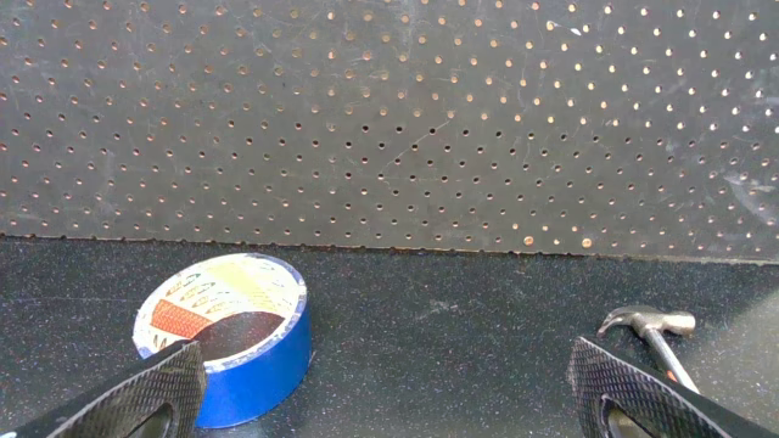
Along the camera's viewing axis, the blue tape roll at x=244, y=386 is 8.0 in out.
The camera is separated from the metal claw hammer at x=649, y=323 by 10.6 in.
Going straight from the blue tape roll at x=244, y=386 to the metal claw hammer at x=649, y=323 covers 10.3 in.
